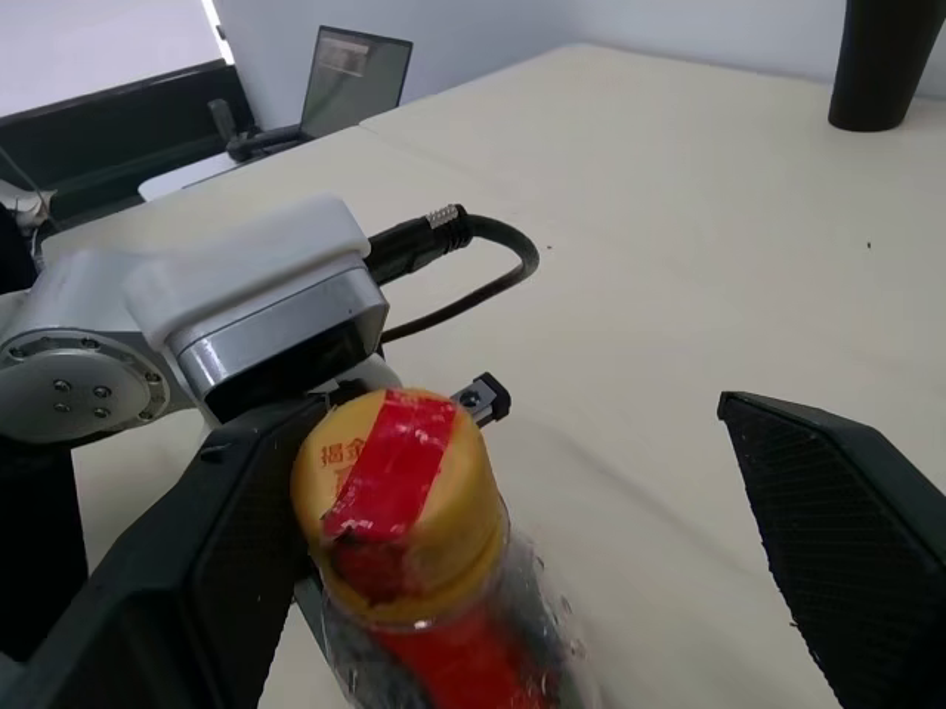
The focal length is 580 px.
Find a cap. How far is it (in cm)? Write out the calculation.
Position in the image: (399, 486)
Edges: (356, 399), (447, 614)
Span in pixels = sqrt((447 - 356)**2 + (614 - 399)**2) = 233 px
Physical span ~ 3.5 cm
Depth = focal length * physical span / span in pixels = 580 * 3.5 / 233 = 8.7 cm
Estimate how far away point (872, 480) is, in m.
0.067
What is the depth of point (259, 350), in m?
0.115
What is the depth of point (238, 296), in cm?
11.5
